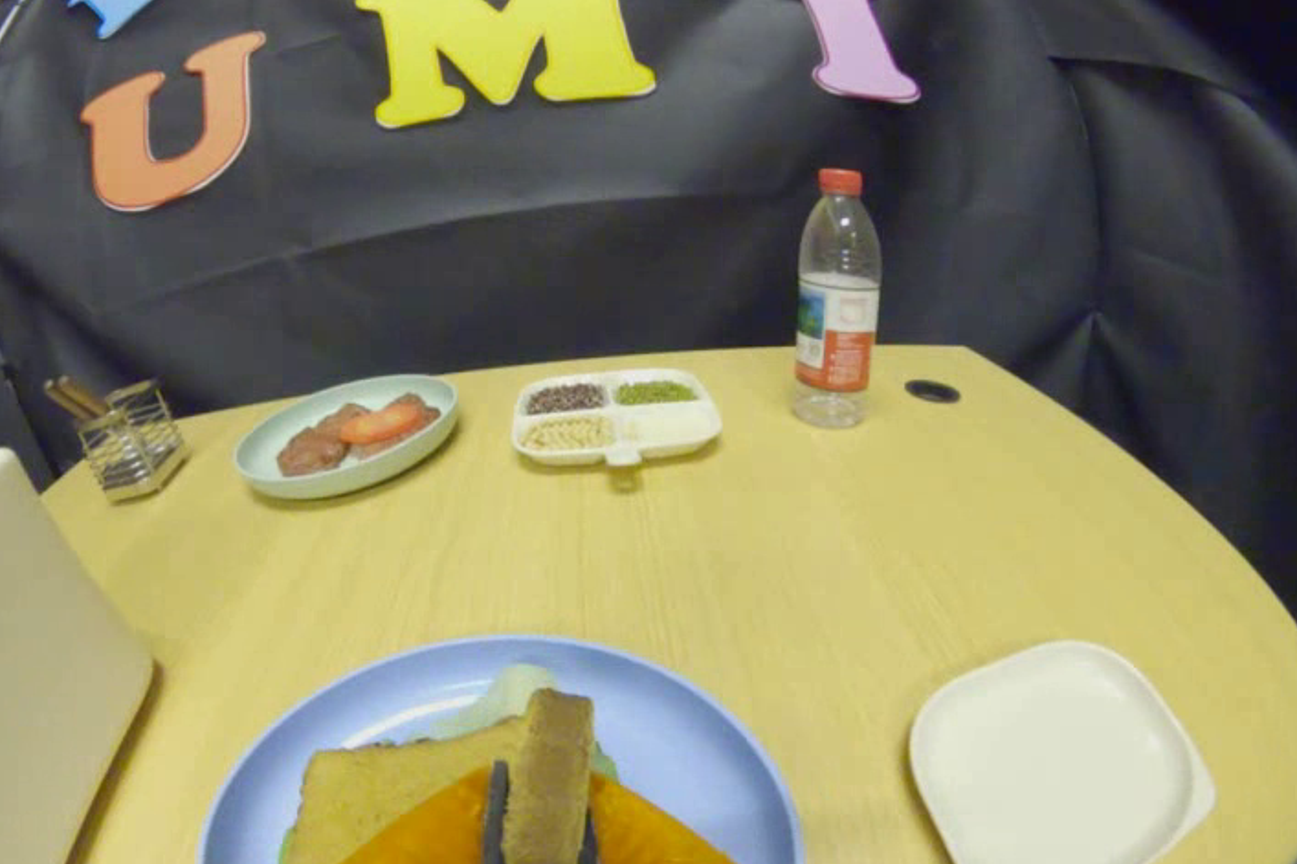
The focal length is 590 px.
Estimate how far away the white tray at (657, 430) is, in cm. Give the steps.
Real size: about 16.4 cm
Opposite edges: (514, 417), (720, 417)
Apparent size = 720 - 514 = 206 px
Depth = focal length * real size / apparent size = 590 * 16.4 / 206 = 47.0 cm
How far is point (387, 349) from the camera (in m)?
0.713
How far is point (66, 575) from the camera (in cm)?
19.6
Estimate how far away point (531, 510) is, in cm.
38.5
